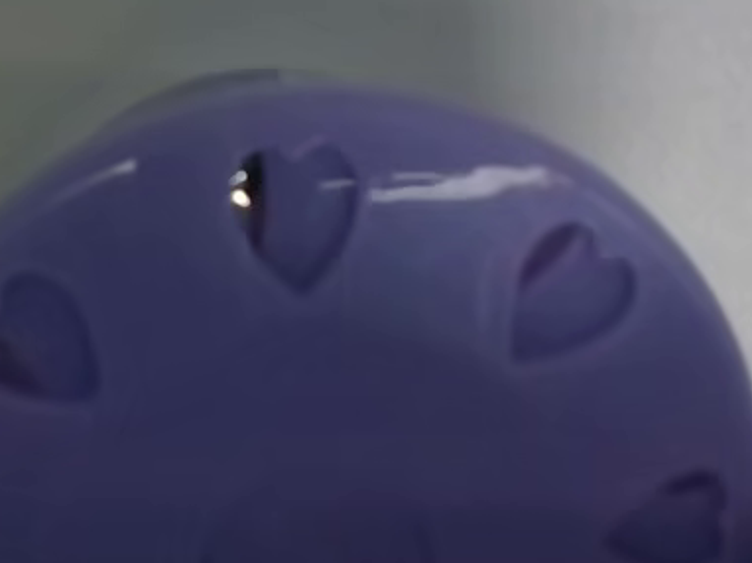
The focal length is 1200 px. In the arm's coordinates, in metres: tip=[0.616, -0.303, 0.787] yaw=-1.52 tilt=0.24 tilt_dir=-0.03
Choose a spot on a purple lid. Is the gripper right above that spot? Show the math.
Purple lid: at (313, 424)
Going straight down, the gripper lands at: (243, 525)
Gap right in the picture ≈ 0.003 m
Gap up in the picture ≈ 0.020 m
Picture right, in the arm's axes = (cos(yaw), sin(yaw)) = (cos(-1.52), sin(-1.52)) = (0.051, -0.999)
Picture up, in the arm's axes = (-sin(yaw), cos(yaw)) = (0.999, 0.051)
Move = gap right × picture right + gap up × picture up = 0.003 × (0.051, -0.999) + 0.020 × (0.999, 0.051) = (0.020, -0.002) m
Goal = tip + move = (0.616, -0.303) + (0.020, -0.002) = (0.636, -0.305) m
Length of the move = √(0.020² + (-0.002)²) = 0.02010 m
Lined up (within 0.02 m)? 0.02010 ≥ 0.02, so no
